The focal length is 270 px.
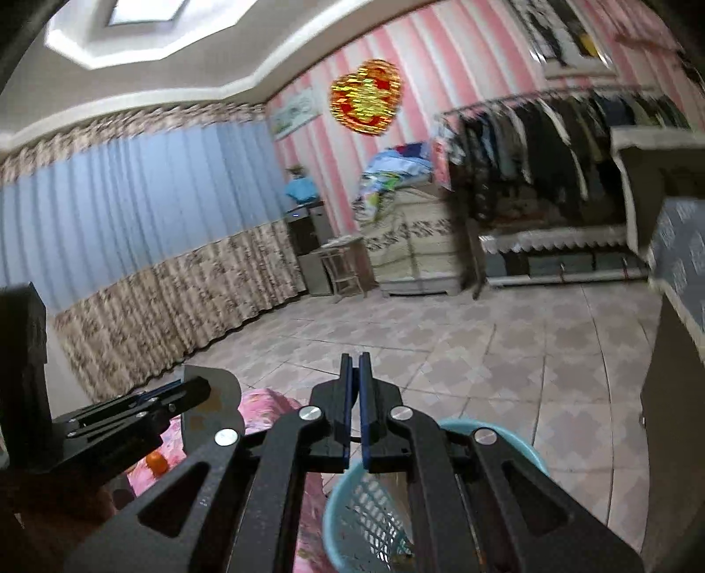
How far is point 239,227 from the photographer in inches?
104.94

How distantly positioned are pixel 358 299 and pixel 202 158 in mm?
2213

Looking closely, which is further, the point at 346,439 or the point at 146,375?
the point at 146,375

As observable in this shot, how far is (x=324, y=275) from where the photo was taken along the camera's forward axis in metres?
2.899

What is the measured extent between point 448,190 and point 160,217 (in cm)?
248.4

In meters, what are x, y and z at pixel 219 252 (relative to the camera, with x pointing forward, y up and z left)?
(2.506, 0.377, 1.358)

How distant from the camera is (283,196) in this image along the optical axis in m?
3.062

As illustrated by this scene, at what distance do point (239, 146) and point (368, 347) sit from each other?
264.3cm

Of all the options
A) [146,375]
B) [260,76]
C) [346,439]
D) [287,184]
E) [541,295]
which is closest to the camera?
[346,439]

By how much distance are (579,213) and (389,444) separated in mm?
1749

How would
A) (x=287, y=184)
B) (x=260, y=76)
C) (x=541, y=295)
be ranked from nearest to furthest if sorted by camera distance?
(x=541, y=295) → (x=260, y=76) → (x=287, y=184)

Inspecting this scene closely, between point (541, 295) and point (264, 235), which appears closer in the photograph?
point (541, 295)

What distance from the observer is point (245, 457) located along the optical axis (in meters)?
0.062

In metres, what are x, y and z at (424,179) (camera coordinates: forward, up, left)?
(1.716, 0.755, -0.491)

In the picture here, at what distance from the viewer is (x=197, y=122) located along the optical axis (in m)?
2.195

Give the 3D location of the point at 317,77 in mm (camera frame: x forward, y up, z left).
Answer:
(2268, 2293, 381)

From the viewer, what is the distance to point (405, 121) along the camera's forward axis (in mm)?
2023

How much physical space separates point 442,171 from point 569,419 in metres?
1.562

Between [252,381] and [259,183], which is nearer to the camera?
[252,381]

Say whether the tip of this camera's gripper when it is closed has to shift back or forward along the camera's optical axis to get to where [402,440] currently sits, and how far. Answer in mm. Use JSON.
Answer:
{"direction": "back", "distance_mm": 58}

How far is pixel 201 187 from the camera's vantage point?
232.5 cm

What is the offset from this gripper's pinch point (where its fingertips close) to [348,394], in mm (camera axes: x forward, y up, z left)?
(-37, -1, 3)

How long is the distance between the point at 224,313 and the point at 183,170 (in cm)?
154.2

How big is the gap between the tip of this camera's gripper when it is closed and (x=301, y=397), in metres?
1.299

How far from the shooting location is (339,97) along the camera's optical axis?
2.255 meters

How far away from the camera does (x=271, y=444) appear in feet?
0.207

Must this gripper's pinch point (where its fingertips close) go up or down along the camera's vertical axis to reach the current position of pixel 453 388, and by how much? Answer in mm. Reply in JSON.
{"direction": "down", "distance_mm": 379}
